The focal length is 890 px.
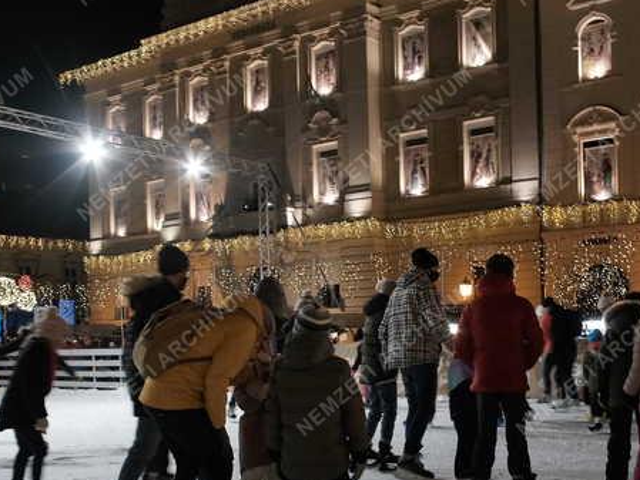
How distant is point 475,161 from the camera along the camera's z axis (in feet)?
88.3

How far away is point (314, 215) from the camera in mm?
29898

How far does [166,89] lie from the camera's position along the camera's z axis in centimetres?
3473

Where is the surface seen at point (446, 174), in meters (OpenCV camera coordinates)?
(3.96, -2.04, 27.49)

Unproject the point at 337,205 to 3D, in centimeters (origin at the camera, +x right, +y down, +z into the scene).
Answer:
(58, -113, 2947)

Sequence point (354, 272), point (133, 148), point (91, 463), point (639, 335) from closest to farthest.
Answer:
point (639, 335)
point (91, 463)
point (133, 148)
point (354, 272)

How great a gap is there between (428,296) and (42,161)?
61.0 m

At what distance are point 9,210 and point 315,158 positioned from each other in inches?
1252

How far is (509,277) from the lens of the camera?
629 centimetres

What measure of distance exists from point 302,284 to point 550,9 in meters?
11.7

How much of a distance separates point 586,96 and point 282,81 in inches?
432

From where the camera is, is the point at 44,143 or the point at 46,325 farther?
the point at 44,143

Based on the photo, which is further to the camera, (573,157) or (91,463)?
(573,157)

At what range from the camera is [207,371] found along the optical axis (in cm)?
497

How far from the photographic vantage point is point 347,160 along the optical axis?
29157mm

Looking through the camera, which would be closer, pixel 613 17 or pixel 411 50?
pixel 613 17

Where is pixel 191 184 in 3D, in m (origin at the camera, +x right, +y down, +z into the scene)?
(-4.89, -2.12, 34.16)

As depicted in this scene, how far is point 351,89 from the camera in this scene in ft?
95.5

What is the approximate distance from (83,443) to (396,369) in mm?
5095

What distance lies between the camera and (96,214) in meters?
37.4

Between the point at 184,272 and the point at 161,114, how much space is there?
2984 cm

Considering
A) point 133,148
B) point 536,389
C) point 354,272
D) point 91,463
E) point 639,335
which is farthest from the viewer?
point 354,272

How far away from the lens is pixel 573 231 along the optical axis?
24432 millimetres
